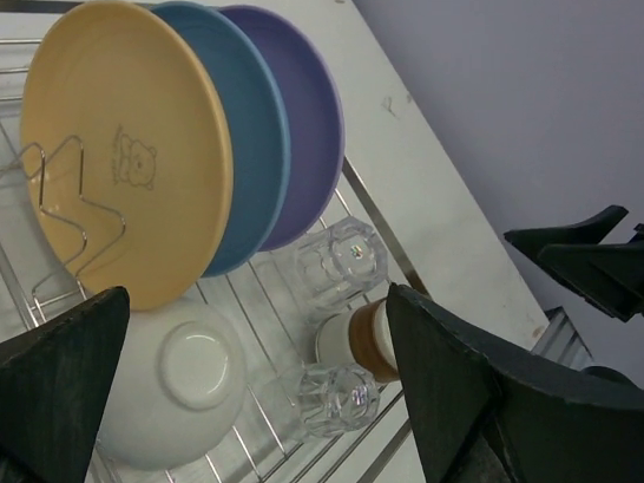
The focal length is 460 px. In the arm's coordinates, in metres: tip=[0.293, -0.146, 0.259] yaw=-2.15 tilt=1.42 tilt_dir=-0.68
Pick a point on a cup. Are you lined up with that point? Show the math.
Cup: at (336, 263)
Spot straight below the gripper: (83, 396)
Error right in the image ~ 0.155 m
Error up in the image ~ 0.101 m
Image right, in the arm's axes = (cos(yaw), sin(yaw)) = (cos(-2.15), sin(-2.15)) = (-0.547, -0.837)
Image up, in the arm's axes = (-sin(yaw), cos(yaw)) = (0.837, -0.547)
Move = error right * image right + error up * image up = 0.155 * (-0.547, -0.837) + 0.101 * (0.837, -0.547) = (0.000, -0.185) m
Goal = tip + move = (0.293, -0.146) + (0.000, -0.185) = (0.293, -0.331) m
Distance to move = sqrt(0.000**2 + (-0.185)**2) = 0.185 m
Lined up (within 0.02 m)? 0.185 >= 0.02, so no
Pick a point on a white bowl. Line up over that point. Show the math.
White bowl: at (179, 384)
Spot straight below the gripper: (83, 396)
Error right in the image ~ 0.036 m
Error up in the image ~ -0.003 m
Image right, in the arm's axes = (cos(yaw), sin(yaw)) = (cos(-2.15), sin(-2.15)) = (-0.547, -0.837)
Image up, in the arm's axes = (-sin(yaw), cos(yaw)) = (0.837, -0.547)
Move = error right * image right + error up * image up = 0.036 * (-0.547, -0.837) + (-0.003) * (0.837, -0.547) = (-0.022, -0.028) m
Goal = tip + move = (0.293, -0.146) + (-0.022, -0.028) = (0.271, -0.174) m
Distance to move = sqrt((-0.022)**2 + (-0.028)**2) = 0.036 m
Lined up before the move (within 0.02 m)? 0.036 >= 0.02, so no
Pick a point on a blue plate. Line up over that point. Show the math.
Blue plate: at (240, 73)
Spot straight below the gripper: (83, 396)
Error right in the image ~ 0.021 m
Error up in the image ~ 0.178 m
Image right, in the arm's axes = (cos(yaw), sin(yaw)) = (cos(-2.15), sin(-2.15)) = (-0.547, -0.837)
Image up, in the arm's axes = (-sin(yaw), cos(yaw)) = (0.837, -0.547)
Move = error right * image right + error up * image up = 0.021 * (-0.547, -0.837) + 0.178 * (0.837, -0.547) = (0.137, -0.115) m
Goal = tip + move = (0.293, -0.146) + (0.137, -0.115) = (0.430, -0.261) m
Distance to move = sqrt(0.137**2 + (-0.115)**2) = 0.179 m
Lined up before the move (within 0.02 m)? 0.179 >= 0.02, so no
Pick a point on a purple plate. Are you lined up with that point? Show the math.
Purple plate: at (300, 71)
Spot straight below the gripper: (83, 396)
Error right in the image ~ 0.069 m
Error up in the image ~ 0.207 m
Image right, in the arm's axes = (cos(yaw), sin(yaw)) = (cos(-2.15), sin(-2.15)) = (-0.547, -0.837)
Image up, in the arm's axes = (-sin(yaw), cos(yaw)) = (0.837, -0.547)
Move = error right * image right + error up * image up = 0.069 * (-0.547, -0.837) + 0.207 * (0.837, -0.547) = (0.136, -0.171) m
Goal = tip + move = (0.293, -0.146) + (0.136, -0.171) = (0.429, -0.317) m
Distance to move = sqrt(0.136**2 + (-0.171)**2) = 0.218 m
Lined up (within 0.02 m)? 0.218 >= 0.02, so no
